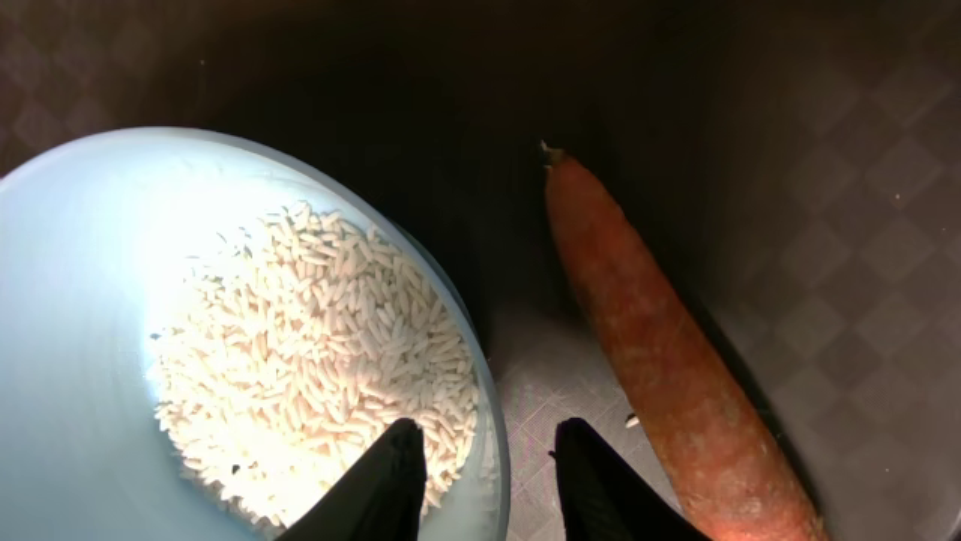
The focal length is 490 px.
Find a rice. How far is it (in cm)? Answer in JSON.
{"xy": [311, 350], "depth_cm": 11.7}
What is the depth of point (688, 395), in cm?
10.0
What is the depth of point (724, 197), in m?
0.12
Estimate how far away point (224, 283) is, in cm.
12.5
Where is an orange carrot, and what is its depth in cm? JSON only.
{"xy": [745, 504], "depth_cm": 9.9}
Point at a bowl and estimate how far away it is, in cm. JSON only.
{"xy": [114, 202], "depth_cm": 10.1}
